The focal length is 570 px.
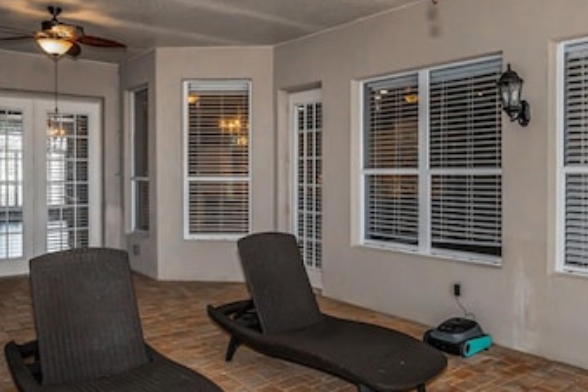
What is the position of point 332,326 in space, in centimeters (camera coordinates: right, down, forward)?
(30, 99, 428)

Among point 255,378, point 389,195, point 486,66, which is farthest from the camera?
point 389,195

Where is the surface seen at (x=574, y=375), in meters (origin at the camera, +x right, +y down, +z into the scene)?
(2.06, 1.32, 3.96)

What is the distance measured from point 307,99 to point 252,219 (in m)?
1.72

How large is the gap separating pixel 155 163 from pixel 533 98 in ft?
16.4

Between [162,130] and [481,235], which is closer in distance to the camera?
[481,235]

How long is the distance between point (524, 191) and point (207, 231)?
14.8ft

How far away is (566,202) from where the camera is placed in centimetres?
432

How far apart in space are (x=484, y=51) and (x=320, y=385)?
10.0 ft

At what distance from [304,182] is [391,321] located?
237 centimetres

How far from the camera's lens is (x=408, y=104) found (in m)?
5.67

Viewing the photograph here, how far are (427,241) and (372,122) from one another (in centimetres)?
148

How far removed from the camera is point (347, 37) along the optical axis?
623cm

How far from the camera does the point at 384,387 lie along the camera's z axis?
3.21 metres

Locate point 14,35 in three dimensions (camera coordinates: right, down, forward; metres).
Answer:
(-3.20, -1.86, 7.02)

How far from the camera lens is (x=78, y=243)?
8723 mm

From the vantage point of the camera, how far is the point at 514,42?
4.52 metres

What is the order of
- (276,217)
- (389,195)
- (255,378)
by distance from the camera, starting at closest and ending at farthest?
(255,378) < (389,195) < (276,217)

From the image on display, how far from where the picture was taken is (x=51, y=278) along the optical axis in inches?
142

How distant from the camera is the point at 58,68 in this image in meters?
8.22

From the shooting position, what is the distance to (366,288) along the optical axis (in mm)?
6110

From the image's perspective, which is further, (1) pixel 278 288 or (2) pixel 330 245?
(2) pixel 330 245

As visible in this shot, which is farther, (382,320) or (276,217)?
(276,217)
